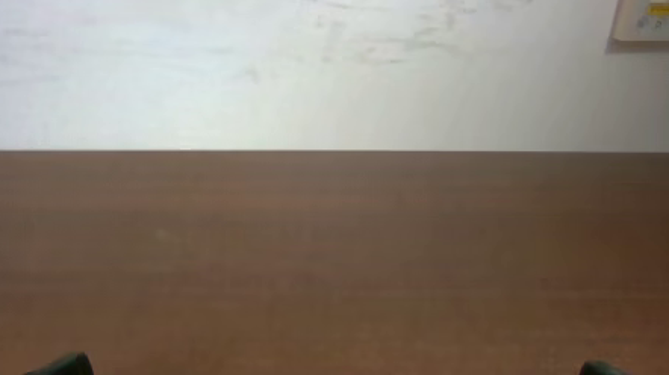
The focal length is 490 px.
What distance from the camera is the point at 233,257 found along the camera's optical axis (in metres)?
0.429

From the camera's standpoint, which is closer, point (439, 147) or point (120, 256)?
point (120, 256)

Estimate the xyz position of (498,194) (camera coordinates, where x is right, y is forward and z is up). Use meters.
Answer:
(0.179, 0.535, -0.008)

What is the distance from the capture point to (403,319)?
358mm

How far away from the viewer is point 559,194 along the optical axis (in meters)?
0.535

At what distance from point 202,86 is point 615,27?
49.0cm

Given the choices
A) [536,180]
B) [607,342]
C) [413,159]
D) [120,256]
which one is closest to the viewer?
[607,342]

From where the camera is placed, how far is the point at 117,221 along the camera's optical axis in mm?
486

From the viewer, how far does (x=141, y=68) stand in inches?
23.39

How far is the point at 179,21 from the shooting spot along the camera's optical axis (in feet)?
1.875

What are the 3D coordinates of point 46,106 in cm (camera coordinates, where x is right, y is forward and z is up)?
(-35.7, 61.2, 10.0)

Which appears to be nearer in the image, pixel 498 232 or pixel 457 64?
pixel 498 232

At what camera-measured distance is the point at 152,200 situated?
0.524 m

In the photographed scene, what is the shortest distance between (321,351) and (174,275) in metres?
0.151

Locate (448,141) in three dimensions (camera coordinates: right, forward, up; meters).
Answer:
(0.148, 0.637, 0.059)

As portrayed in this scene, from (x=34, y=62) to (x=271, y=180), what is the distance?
0.319 m

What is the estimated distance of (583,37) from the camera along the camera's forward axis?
578 mm

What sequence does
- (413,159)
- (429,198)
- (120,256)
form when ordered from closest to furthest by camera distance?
(120,256), (429,198), (413,159)

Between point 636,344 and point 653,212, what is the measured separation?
0.723 ft

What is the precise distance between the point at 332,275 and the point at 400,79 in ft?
0.966

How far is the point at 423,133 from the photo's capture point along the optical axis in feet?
2.074

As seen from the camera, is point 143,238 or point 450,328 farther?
point 143,238

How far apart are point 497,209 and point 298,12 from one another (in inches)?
12.24
